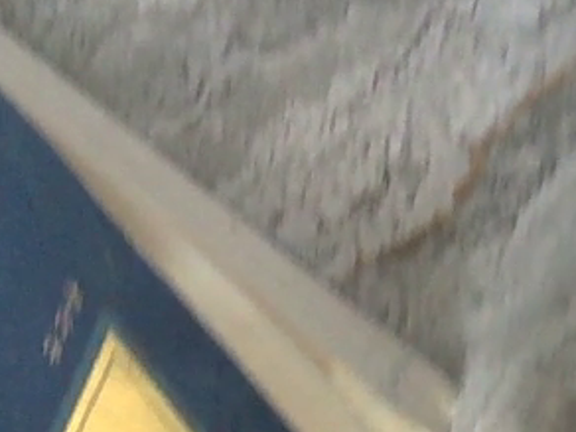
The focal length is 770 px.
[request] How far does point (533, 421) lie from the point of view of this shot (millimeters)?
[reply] Around 101mm.
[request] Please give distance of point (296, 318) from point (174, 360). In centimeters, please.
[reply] It's about 1.7cm.
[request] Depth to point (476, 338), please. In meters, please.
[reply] Looks like 0.102m.
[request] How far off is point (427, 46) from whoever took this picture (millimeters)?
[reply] That's 94mm.
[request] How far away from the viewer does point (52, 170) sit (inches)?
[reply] Approximately 4.4in.
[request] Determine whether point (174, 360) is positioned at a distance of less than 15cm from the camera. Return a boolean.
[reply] True
